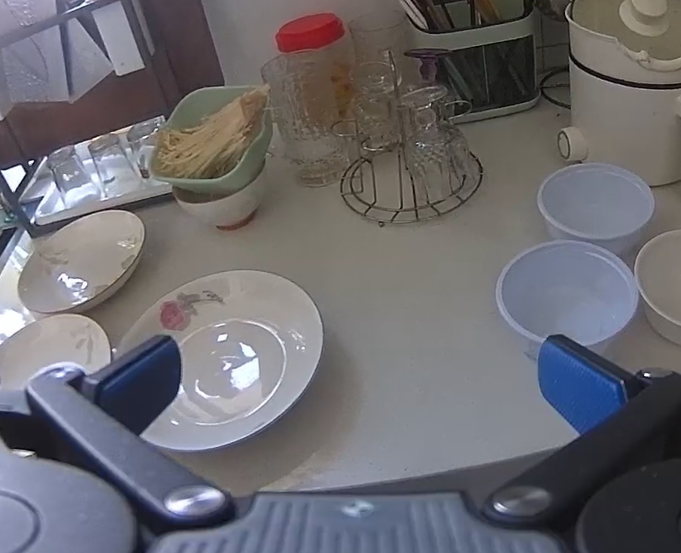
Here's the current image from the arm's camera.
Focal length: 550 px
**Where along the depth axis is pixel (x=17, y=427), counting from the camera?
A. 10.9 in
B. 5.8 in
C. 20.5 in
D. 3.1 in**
D.

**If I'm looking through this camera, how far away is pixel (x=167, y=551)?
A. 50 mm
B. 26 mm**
A.

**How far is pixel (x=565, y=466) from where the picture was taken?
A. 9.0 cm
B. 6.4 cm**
B.

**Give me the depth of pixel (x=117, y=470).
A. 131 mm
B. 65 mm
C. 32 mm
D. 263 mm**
B.

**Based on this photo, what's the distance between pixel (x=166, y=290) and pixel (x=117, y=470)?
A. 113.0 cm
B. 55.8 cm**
B.

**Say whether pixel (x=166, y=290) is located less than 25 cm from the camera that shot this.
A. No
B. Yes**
A.

